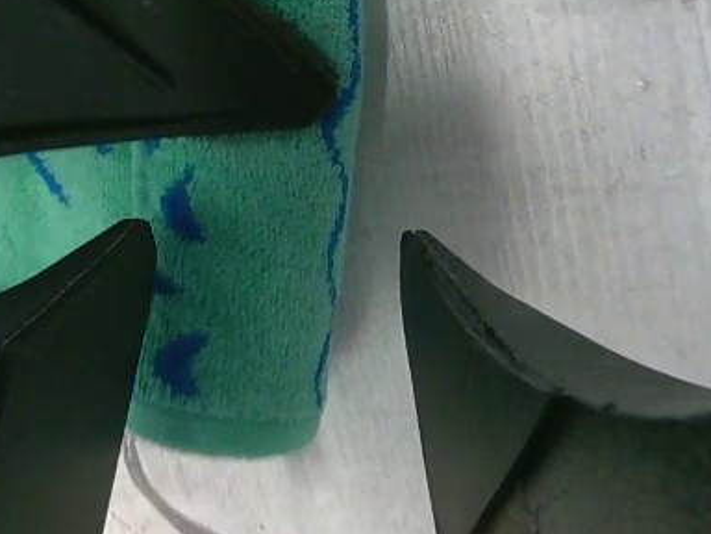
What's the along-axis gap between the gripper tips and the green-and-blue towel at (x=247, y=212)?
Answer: 0.008 m in the pointing direction.
